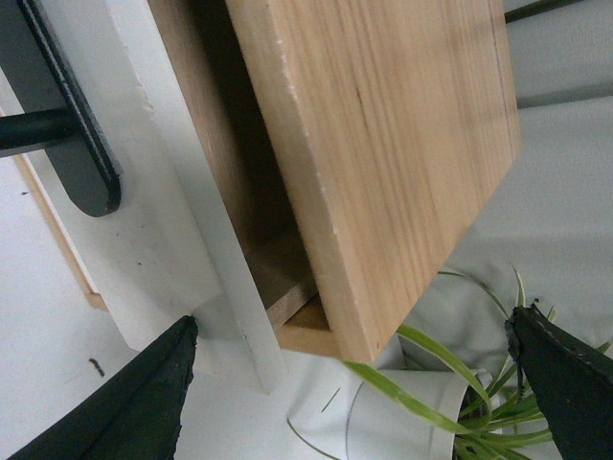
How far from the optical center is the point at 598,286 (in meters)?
0.347

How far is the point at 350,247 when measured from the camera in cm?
9.9

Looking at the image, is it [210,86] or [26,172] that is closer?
[210,86]

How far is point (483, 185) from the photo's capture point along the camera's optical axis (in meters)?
0.200

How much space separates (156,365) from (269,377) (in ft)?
0.109

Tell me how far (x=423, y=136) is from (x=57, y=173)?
11.9cm

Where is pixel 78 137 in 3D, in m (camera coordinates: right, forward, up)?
(-0.054, 0.090, 0.023)

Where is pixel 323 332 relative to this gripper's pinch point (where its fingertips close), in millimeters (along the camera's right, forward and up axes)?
(-3, 13, -6)

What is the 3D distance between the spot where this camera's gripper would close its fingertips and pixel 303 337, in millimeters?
24

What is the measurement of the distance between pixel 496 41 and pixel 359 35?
186mm

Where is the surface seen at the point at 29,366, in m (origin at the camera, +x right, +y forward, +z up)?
(-0.159, 0.217, -0.076)

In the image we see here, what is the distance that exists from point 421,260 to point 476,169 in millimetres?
85

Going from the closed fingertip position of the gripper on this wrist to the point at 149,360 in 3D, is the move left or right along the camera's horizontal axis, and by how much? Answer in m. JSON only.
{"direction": "left", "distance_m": 0.041}

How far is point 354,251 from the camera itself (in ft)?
0.329

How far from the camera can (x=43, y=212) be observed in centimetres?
22.4

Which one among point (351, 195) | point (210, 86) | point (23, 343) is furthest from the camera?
point (23, 343)

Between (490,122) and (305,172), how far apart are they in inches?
6.88

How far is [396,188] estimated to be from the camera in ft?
0.394

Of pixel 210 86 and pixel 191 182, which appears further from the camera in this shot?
pixel 210 86

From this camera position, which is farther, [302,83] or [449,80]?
[449,80]

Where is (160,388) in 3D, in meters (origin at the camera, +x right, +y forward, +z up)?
(-0.031, 0.080, -0.033)

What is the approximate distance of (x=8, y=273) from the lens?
0.211 meters

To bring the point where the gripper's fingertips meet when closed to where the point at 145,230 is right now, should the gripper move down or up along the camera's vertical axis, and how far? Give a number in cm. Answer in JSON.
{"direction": "up", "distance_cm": 2.4}

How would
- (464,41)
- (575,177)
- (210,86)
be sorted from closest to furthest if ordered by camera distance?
(210,86), (464,41), (575,177)

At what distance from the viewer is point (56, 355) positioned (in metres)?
0.227

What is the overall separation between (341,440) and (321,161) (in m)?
0.428

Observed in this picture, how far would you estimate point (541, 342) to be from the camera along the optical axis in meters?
0.087
